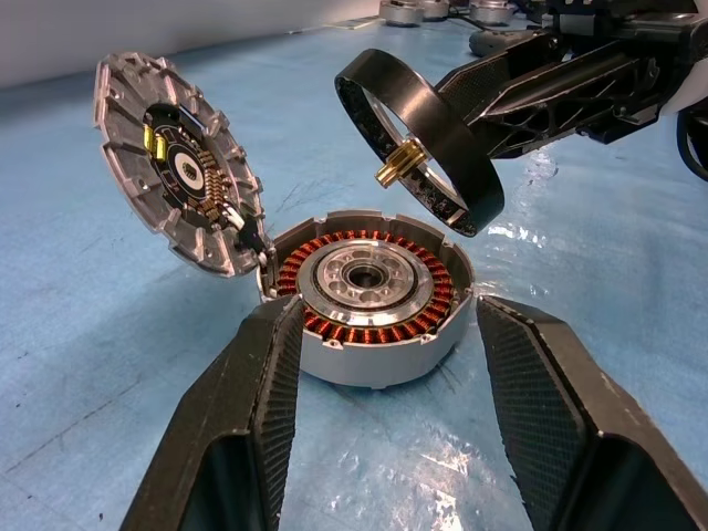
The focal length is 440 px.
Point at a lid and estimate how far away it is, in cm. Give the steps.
Location: (183, 174)
Edge pixels: (118, 54), (241, 275)
Apparent size = √((241 − 118)² + (275 − 54)²) = 253 px
Physical size ≈ 8.6 cm
Depth = focal length × physical size ÷ apparent size = 440 × 8.6 ÷ 253 = 15.0 cm
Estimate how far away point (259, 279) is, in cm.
17.9
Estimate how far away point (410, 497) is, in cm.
14.2
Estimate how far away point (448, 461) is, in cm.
15.2
